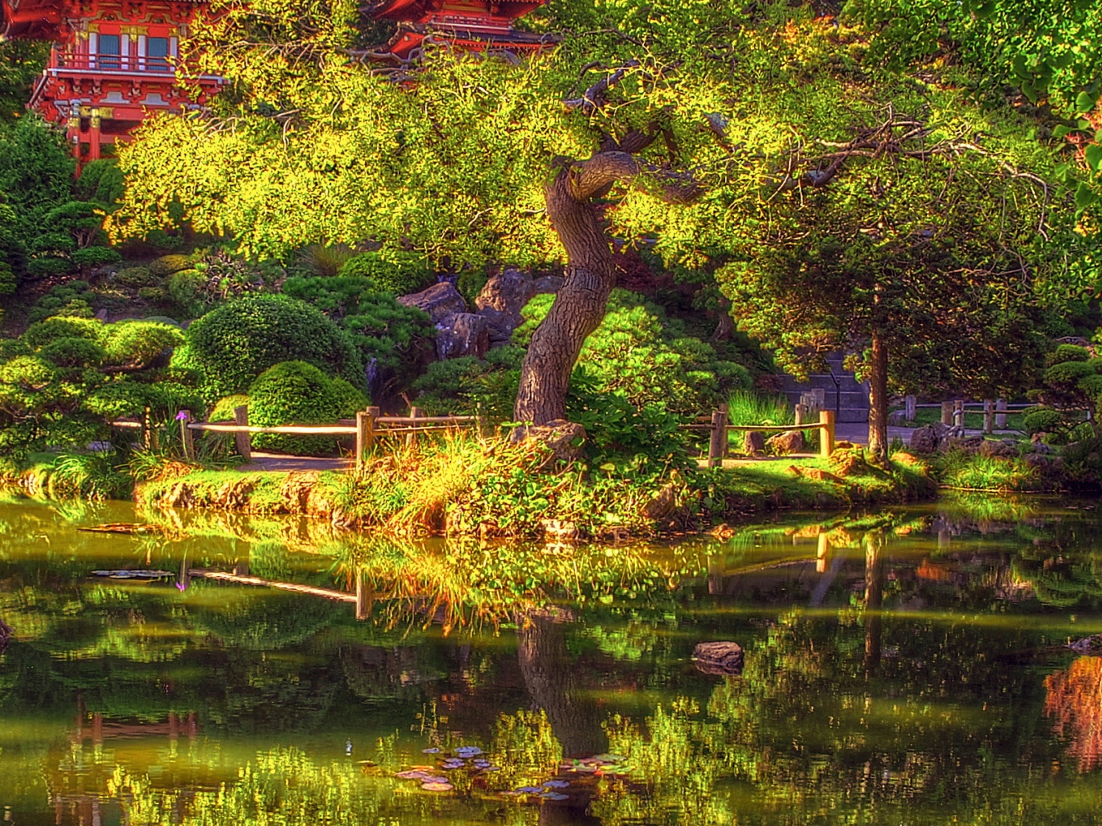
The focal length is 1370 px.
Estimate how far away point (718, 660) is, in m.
7.957
